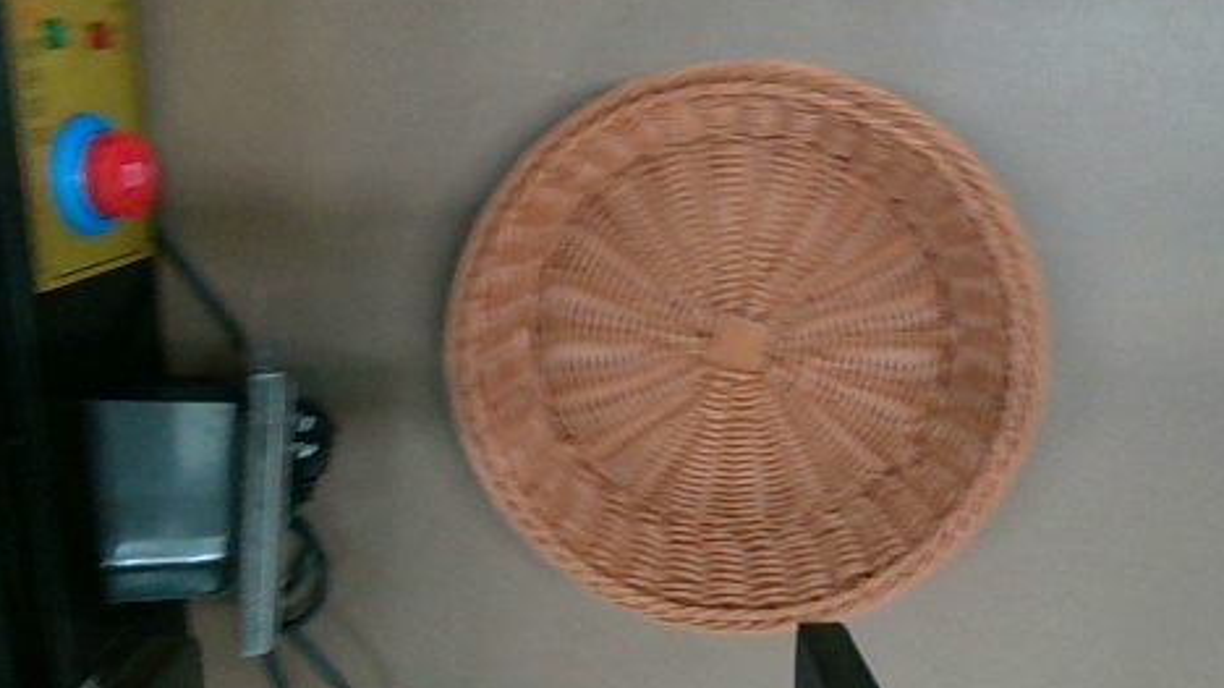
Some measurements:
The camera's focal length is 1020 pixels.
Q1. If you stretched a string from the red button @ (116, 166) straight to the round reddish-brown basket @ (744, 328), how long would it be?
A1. 31.9cm

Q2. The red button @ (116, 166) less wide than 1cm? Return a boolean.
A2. false

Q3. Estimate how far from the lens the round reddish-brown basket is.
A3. 53.9cm

